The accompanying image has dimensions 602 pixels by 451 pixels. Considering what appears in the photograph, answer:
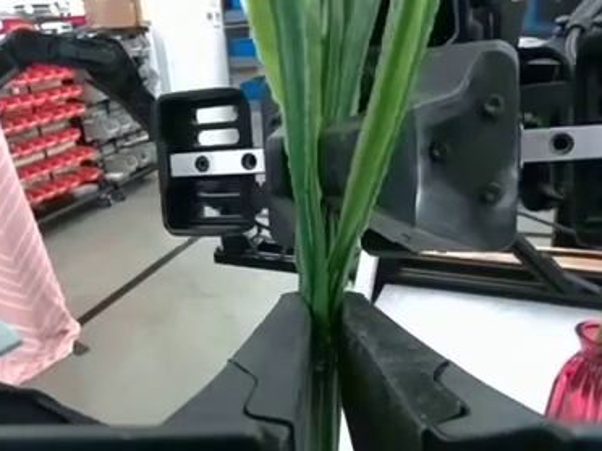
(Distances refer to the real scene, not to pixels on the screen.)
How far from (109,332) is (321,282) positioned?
2.387 meters

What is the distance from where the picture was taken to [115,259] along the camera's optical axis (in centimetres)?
301.5

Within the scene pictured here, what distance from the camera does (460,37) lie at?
189mm

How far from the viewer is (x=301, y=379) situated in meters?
0.071

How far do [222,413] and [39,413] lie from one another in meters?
1.021

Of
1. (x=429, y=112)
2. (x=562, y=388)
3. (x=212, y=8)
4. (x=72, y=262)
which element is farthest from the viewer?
(x=212, y=8)

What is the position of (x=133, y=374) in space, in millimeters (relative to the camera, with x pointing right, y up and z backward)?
(-647, -574, -1982)

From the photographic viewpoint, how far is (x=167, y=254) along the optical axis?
3.045m

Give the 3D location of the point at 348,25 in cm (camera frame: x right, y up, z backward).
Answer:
(0.9, 3.9, -10.2)

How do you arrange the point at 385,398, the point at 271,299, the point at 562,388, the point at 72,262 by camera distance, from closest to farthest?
1. the point at 385,398
2. the point at 562,388
3. the point at 271,299
4. the point at 72,262

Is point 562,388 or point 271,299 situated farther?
point 271,299

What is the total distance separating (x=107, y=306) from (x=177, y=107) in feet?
8.247

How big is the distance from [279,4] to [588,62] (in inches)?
4.32

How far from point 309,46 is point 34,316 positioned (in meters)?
2.313

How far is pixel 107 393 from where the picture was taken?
74.26 inches

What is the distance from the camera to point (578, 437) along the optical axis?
0.037 meters

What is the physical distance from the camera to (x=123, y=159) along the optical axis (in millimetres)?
4010

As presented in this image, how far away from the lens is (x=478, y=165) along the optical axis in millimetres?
138

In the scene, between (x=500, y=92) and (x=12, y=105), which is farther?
(x=12, y=105)

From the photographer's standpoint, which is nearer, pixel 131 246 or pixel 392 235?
pixel 392 235

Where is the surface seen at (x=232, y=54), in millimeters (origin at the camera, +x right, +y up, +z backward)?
(-725, 1787, -5443)

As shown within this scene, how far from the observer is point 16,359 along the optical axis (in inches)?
79.40

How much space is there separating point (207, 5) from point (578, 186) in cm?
508.4
